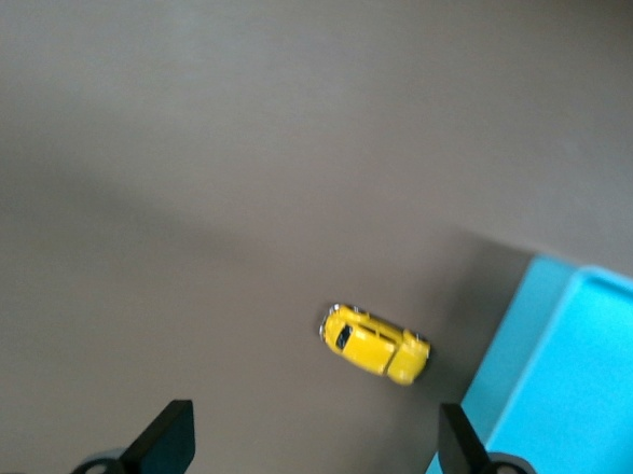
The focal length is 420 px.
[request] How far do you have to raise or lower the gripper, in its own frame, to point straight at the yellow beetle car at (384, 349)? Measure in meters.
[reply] Down: 0.051 meters.
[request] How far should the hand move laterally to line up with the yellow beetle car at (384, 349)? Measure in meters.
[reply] Right: 0.048 meters.
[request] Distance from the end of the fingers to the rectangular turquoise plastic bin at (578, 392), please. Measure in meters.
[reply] 0.358 meters.
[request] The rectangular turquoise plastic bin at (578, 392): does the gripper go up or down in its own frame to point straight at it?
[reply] Down.
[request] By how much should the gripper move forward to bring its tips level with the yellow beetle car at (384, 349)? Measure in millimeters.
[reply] 225 millimeters.
